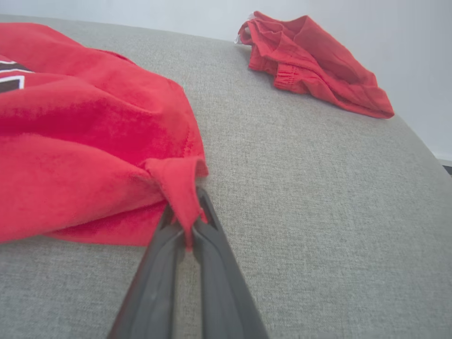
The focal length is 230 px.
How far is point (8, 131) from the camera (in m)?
0.12
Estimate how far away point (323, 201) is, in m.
0.16
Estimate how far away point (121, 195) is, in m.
0.12
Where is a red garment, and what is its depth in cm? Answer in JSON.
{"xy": [299, 53], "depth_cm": 23.3}
